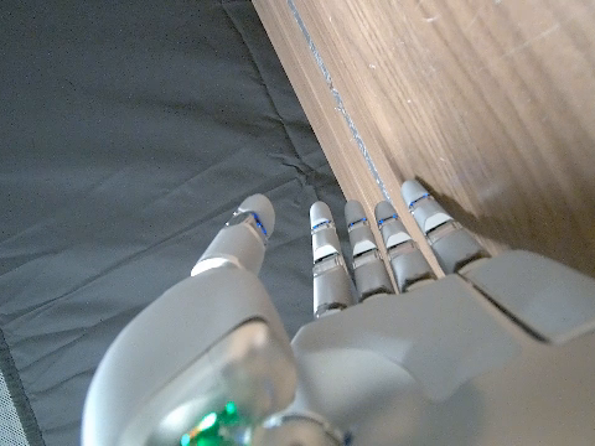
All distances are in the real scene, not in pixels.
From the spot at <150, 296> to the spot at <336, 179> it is 41.1 centimeters.
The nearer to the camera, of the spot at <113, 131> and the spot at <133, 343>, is the spot at <133, 343>.
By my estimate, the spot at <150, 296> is 56.2 centimeters from the camera.
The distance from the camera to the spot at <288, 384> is 5.2 centimeters.
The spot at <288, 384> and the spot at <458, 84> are 10.9 centimeters apart.
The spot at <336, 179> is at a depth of 47.0 centimeters.
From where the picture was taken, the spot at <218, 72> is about 53.8 centimeters away.
